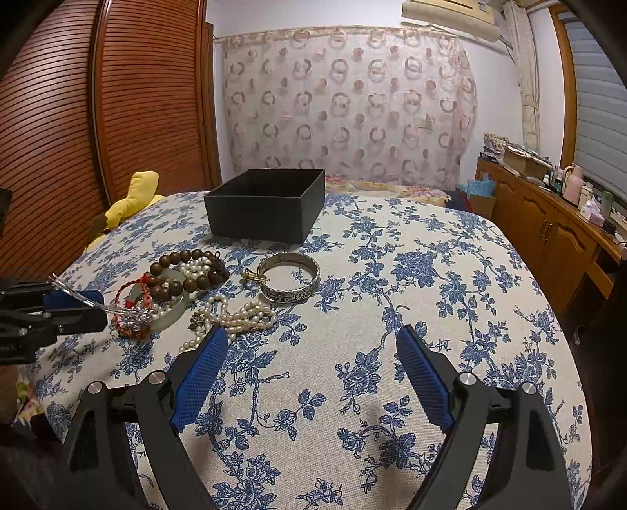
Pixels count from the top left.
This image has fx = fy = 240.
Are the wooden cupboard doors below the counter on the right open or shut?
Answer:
The cupboard doors are shut.
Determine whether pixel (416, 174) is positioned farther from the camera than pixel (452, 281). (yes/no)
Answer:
yes
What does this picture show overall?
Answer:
A gripper reaches toward a cloth-covered table holding a black box and a pile of bracelets and beads, in a room with wooden furniture and a curtained window.
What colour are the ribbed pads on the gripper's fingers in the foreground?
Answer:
Dark blue
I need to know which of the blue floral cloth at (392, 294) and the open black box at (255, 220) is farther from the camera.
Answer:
the open black box
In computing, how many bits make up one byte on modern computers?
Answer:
Eight bits
